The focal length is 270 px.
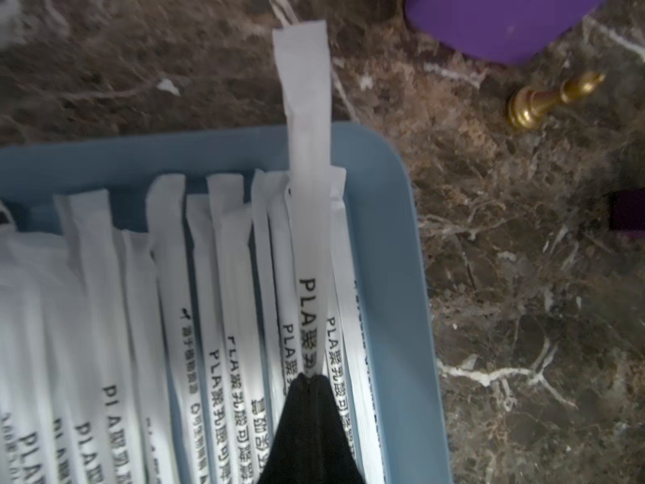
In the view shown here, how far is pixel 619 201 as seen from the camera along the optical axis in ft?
0.708

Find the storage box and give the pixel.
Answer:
(397, 251)

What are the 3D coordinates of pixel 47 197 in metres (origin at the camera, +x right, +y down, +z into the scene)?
(-0.105, -0.016, 0.095)

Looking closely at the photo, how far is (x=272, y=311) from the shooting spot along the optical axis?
0.125 m

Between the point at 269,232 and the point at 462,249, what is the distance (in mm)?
120

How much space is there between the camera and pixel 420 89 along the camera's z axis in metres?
0.161

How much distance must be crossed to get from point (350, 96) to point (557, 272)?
0.181 m

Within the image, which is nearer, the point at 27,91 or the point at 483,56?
the point at 27,91

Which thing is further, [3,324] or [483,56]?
[483,56]

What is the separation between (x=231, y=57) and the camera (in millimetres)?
125

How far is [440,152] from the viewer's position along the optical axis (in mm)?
166

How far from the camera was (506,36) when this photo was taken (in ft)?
0.524

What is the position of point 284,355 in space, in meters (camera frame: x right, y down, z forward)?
(-0.019, 0.049, 0.127)

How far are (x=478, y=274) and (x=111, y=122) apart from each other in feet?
0.686

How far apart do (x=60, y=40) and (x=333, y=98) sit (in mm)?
121

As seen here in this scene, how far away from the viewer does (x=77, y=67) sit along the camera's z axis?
0.341 feet

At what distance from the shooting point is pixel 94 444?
10.1 centimetres

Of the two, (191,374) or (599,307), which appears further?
(599,307)
